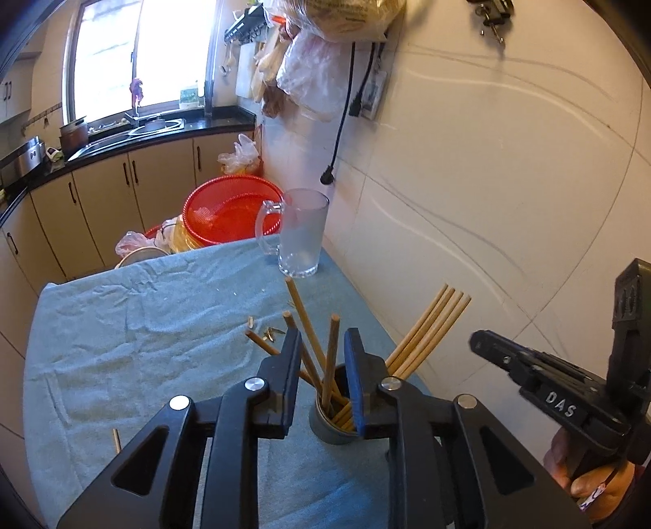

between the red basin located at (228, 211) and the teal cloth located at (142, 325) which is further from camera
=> red basin
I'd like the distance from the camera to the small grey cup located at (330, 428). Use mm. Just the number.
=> 214
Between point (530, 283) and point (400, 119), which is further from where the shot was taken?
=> point (400, 119)
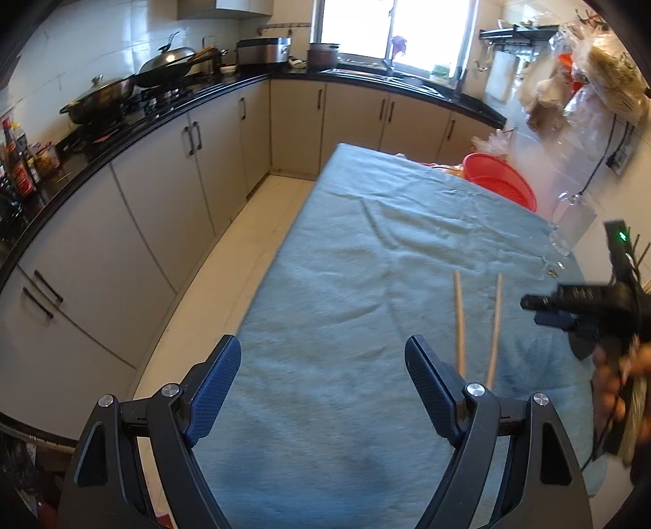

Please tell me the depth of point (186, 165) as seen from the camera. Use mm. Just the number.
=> 833
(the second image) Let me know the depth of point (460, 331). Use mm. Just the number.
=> 268
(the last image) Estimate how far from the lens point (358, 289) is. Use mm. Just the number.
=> 298
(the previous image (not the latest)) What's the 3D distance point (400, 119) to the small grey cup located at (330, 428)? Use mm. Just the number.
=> 507
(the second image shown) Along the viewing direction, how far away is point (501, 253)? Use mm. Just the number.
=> 375
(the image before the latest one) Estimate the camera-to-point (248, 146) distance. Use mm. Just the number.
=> 1014
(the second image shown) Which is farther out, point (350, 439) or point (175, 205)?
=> point (175, 205)
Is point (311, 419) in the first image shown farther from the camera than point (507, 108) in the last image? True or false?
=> false
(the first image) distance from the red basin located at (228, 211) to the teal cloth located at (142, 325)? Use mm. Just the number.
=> 616
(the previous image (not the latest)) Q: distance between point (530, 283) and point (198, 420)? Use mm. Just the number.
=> 400
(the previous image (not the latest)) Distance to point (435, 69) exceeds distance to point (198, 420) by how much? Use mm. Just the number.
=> 225
